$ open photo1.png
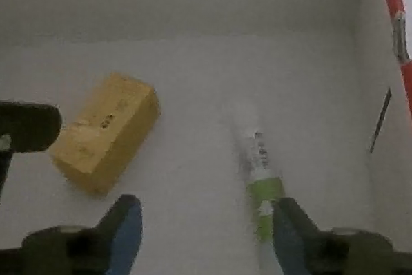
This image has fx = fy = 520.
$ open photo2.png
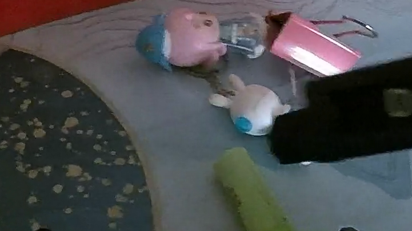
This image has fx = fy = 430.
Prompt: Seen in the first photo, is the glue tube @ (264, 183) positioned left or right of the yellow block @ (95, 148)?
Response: Right.

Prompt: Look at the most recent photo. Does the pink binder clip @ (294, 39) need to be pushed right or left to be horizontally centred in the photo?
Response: Left.

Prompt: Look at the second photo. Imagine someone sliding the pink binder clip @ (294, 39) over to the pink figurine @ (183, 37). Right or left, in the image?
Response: Left.

